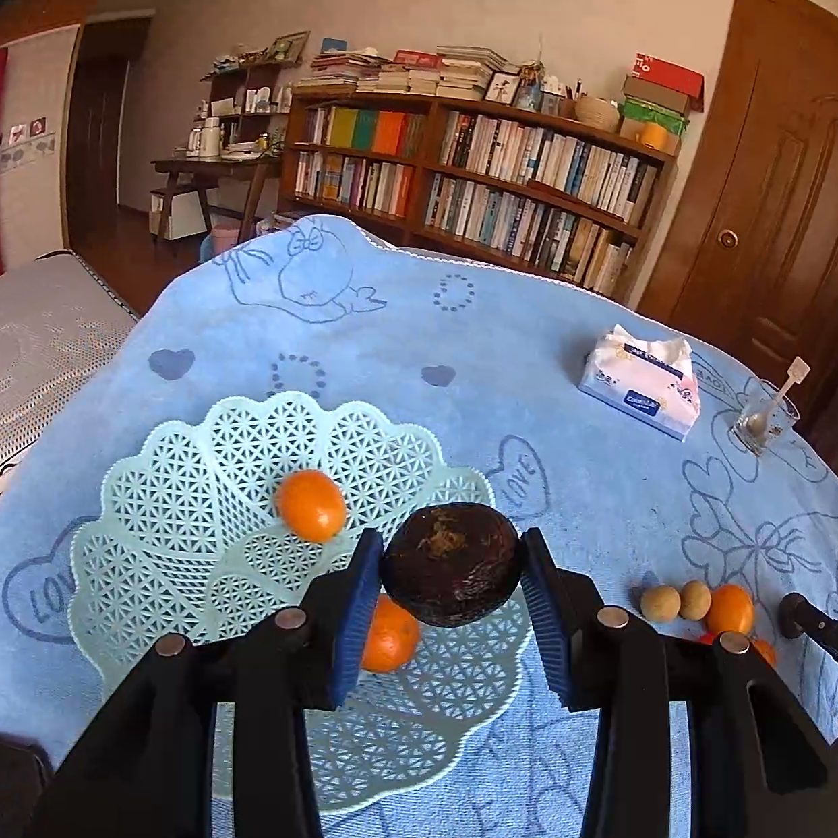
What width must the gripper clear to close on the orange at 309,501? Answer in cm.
Around 4.1 cm
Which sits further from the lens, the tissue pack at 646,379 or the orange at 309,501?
The tissue pack
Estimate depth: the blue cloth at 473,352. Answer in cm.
Around 40.9 cm
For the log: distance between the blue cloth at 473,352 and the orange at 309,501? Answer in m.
Around 0.251 m
